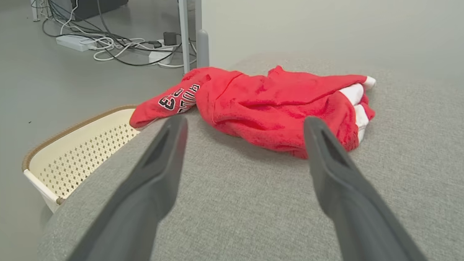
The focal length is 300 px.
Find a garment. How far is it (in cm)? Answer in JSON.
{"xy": [268, 103], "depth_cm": 31.5}
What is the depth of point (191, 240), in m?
0.229
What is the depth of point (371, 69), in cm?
49.5
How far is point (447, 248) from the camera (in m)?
0.218
